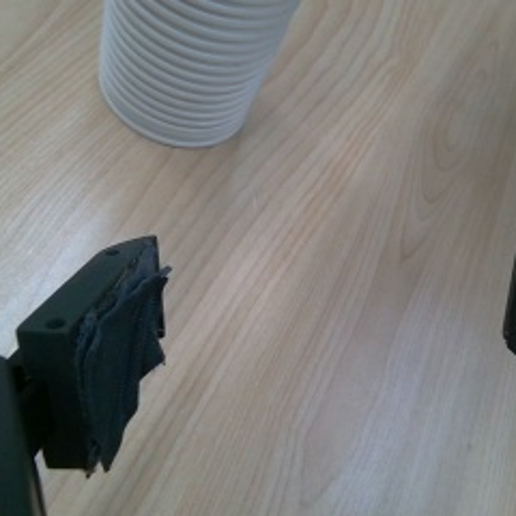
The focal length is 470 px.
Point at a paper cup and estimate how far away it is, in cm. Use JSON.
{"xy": [188, 48], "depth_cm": 17.0}
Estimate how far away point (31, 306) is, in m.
0.166
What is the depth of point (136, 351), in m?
0.084
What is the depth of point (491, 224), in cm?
28.2
